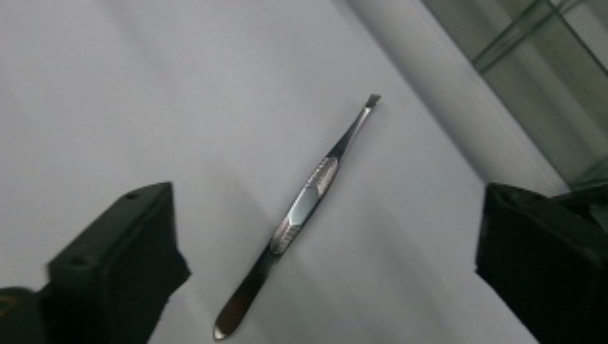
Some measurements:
- Pick the farther one: the spot at <35, 35> or the spot at <123, 202>. Format: JSON
- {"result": "spot at <35, 35>"}
- What depth does the camera see the spot at <52, 187> at? Report lengths in mm. Format: JSON
- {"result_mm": 131}
- Could you work out the distance between the spot at <100, 52> and the tweezers @ <300, 218>? Report lengths in mm. Format: JSON
- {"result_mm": 86}
- At what distance from the camera does the spot at <100, 52> appear? Report lengths in mm. Format: JSON
- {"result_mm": 137}
